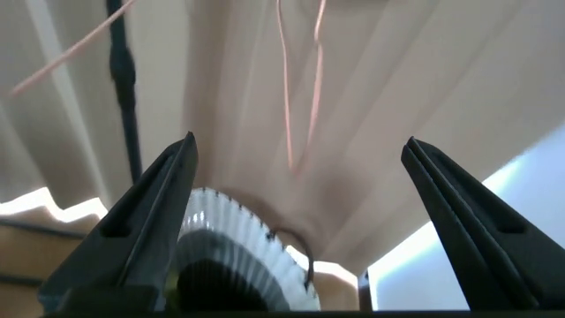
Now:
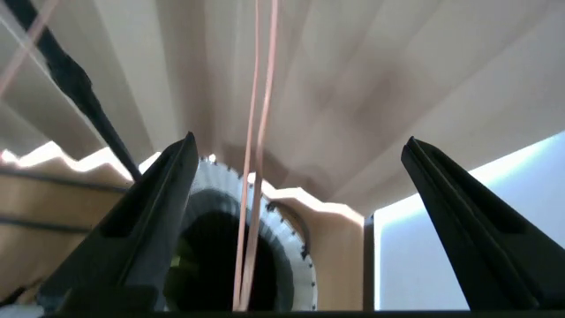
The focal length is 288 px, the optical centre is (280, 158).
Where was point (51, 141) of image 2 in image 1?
[44, 187]
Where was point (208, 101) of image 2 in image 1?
[211, 140]
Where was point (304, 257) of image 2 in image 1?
[306, 288]
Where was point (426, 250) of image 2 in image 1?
[427, 295]
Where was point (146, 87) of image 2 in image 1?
[156, 125]
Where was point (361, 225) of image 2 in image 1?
[355, 287]
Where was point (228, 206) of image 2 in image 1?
[221, 252]
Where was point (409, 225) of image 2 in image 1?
[405, 272]
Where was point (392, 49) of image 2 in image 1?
[374, 83]
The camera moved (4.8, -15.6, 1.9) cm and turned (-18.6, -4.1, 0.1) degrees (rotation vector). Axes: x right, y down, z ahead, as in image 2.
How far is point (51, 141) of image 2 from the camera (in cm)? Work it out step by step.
Same point in image 1: (44, 187)
Lens distortion: small
Without the rotation = (44, 187) rotated by (18.6, 4.1, -0.1) degrees = (72, 94)
Parallax in y = 94 - 141 = -47 px
Pixels from centre = 94 - 158 = -64 px
Depth = (focal length * move down - pixels from centre * move ahead) / parallax = (288 * (-15.6) - (-64) * 1.9) / (-47) = (-4492.8 - (-121.6)) / (-47) = -4371.2 / (-47) = 93.0 cm
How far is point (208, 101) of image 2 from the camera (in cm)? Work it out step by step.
Same point in image 1: (211, 140)
Lens distortion: small
Without the rotation = (211, 140) rotated by (18.6, 4.1, -0.1) degrees = (228, 42)
Parallax in y = 42 - 101 = -59 px
Pixels from centre = 42 - 158 = -116 px
Depth = (focal length * move down - pixels from centre * move ahead) / parallax = (288 * (-15.6) - (-116) * 1.9) / (-59) = (-4492.8 - (-220.4)) / (-59) = -4272.4 / (-59) = 72.4 cm
